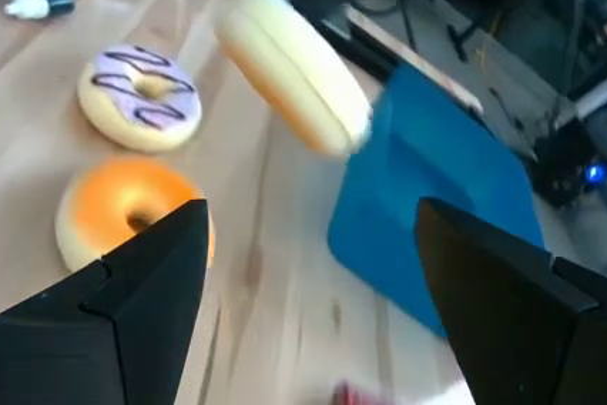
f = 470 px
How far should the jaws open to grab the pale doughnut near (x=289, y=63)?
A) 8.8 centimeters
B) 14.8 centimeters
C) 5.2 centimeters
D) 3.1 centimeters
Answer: D
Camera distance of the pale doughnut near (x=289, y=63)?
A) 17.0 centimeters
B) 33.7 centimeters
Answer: A
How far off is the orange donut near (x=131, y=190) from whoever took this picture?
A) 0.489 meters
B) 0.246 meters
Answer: B
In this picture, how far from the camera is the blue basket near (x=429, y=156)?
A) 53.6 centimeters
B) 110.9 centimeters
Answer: A
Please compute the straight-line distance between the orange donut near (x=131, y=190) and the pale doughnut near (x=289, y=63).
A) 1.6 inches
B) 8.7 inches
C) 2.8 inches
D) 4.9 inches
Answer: D
